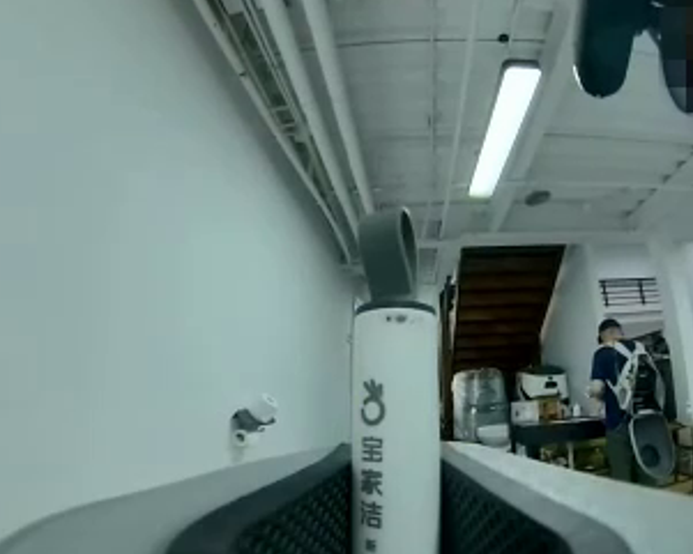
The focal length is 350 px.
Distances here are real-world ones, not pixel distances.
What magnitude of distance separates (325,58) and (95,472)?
171.3cm

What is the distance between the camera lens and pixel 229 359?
5.121ft

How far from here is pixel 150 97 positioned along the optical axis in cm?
106.9

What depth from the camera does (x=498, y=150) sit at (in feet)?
6.312

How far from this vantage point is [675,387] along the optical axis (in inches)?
95.25

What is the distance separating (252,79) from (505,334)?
13.585ft

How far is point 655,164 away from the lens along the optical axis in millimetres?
2333

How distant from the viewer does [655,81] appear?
1.563 metres

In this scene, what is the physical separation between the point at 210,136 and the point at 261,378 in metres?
1.243

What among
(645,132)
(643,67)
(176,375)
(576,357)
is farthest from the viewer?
(576,357)

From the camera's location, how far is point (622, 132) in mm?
2071

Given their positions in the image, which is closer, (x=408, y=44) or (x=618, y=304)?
(x=408, y=44)

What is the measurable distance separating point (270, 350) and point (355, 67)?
172.7cm

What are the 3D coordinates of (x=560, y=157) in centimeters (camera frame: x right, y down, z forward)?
(176.2, -101.4, 247.6)

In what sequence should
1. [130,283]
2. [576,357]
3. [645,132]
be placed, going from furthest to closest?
[576,357]
[645,132]
[130,283]

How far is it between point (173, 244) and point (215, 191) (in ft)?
1.256

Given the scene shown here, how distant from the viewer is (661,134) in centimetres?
198.3

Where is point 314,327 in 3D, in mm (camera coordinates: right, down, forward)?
(-269, 415, 2860)

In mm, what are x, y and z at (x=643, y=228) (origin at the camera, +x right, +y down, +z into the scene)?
(3445, -572, 3180)

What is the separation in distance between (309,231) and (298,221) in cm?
26.8

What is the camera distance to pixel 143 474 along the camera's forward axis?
0.953 m

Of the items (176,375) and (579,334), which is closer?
(176,375)

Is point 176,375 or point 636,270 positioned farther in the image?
point 636,270
